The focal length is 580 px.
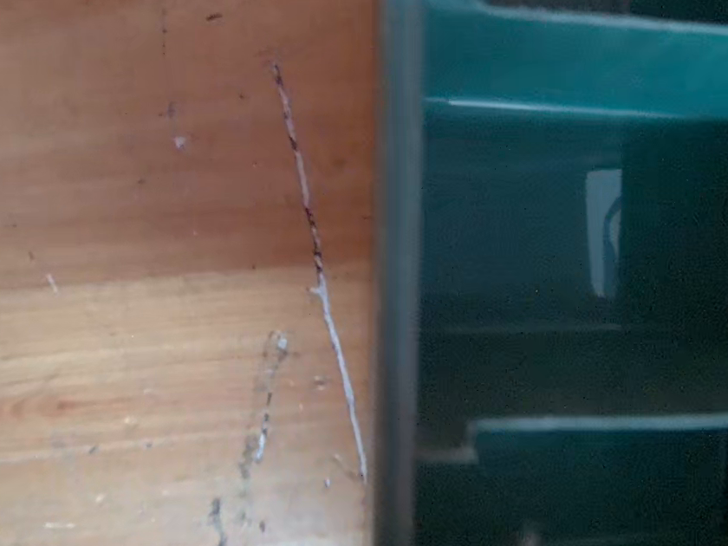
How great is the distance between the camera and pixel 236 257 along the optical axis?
151mm

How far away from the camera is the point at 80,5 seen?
142mm

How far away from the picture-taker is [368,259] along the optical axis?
155mm

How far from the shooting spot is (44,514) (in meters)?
0.152

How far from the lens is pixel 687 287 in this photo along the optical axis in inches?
6.42

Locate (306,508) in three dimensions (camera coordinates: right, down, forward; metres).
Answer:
(-0.014, 0.058, 0.159)

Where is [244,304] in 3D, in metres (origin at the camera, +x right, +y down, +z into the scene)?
(-0.029, 0.007, 0.152)

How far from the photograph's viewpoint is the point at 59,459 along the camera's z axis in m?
0.151

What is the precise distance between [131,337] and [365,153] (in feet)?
0.237

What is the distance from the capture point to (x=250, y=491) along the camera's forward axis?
0.157 metres

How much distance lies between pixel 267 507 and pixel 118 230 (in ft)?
0.249

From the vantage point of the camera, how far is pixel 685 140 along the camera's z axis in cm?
15.8

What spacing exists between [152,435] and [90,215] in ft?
0.174

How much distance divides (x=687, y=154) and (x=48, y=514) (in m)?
0.191

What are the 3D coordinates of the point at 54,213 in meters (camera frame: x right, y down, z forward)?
(-0.072, -0.013, 0.146)

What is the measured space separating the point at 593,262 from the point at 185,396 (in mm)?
114

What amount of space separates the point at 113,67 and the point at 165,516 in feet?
0.343

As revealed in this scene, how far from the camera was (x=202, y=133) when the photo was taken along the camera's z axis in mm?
148
